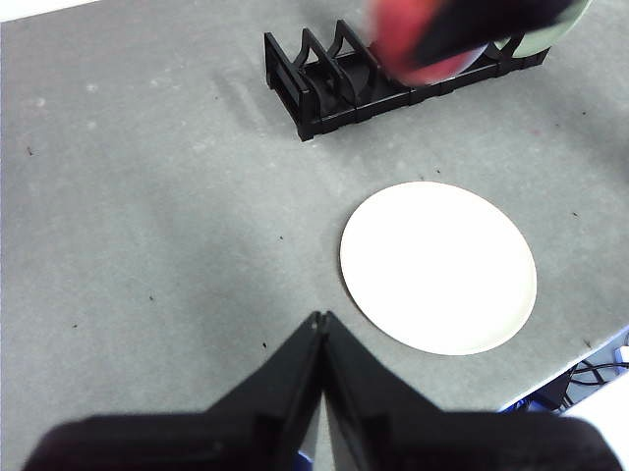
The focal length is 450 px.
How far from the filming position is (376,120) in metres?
0.600

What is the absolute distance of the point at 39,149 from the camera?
0.545m

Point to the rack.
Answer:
[324, 83]

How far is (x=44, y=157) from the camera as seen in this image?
1.766 feet

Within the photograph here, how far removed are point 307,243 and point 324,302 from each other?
7.2 cm

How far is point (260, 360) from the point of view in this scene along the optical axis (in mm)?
422

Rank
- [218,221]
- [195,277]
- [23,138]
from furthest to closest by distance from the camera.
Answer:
1. [23,138]
2. [218,221]
3. [195,277]

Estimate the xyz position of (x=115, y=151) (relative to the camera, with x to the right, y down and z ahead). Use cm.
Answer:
(-25.2, -10.3, 54.9)

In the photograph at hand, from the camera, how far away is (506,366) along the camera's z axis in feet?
1.412

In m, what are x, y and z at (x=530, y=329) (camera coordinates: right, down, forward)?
(0.210, 0.094, 0.451)

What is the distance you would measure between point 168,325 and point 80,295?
0.096 meters

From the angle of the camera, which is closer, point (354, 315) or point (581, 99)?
point (354, 315)

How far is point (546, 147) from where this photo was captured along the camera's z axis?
0.585m

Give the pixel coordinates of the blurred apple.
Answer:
(396, 39)

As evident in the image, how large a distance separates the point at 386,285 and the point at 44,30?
633 mm

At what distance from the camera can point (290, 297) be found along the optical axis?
458mm

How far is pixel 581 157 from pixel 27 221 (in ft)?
2.192

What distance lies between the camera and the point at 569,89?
2.130 feet

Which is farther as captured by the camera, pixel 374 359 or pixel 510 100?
pixel 510 100

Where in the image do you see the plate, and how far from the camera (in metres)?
(437, 265), 0.478 metres
